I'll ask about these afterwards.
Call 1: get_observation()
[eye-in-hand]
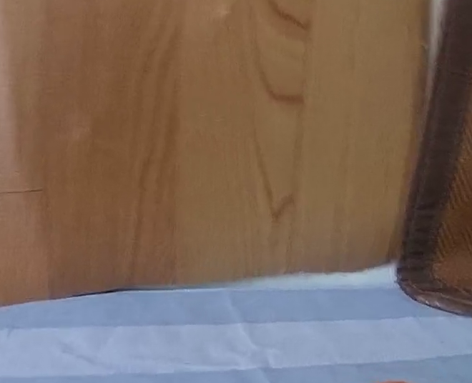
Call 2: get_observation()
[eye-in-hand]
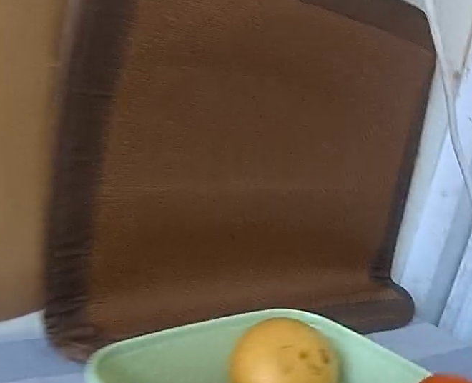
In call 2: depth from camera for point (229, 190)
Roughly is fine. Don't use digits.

Forty-three centimetres.

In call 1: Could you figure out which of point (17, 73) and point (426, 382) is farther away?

Point (17, 73).

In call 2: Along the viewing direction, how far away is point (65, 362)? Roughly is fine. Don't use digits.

Thirty-four centimetres.

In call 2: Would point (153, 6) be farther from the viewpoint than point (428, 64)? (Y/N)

N.

